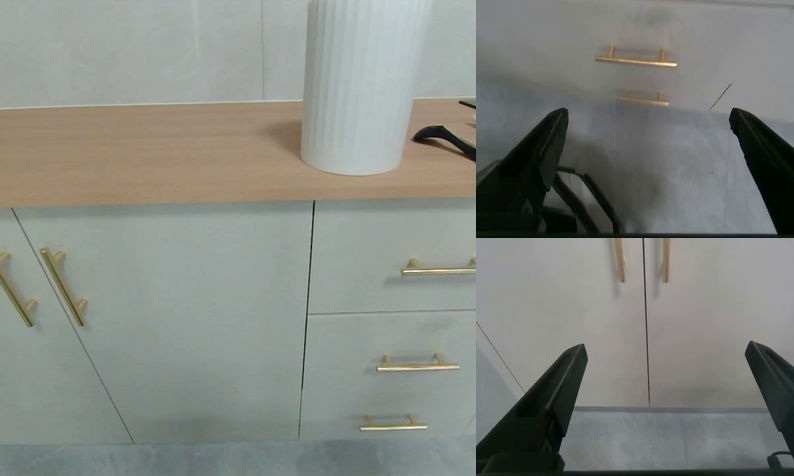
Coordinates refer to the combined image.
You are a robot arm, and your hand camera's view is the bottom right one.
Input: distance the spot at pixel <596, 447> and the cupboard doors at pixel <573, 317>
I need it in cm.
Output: 42.1
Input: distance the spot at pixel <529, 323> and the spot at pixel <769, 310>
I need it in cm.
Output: 47.9
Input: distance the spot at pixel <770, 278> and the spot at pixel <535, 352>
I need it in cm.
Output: 50.3
